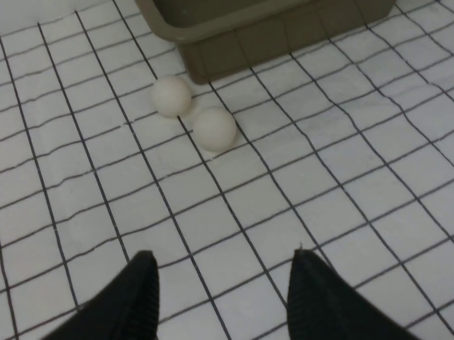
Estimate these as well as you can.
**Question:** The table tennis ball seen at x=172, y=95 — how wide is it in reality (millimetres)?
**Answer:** About 39 mm.

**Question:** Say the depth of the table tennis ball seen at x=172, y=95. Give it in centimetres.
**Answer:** About 41.7 cm.

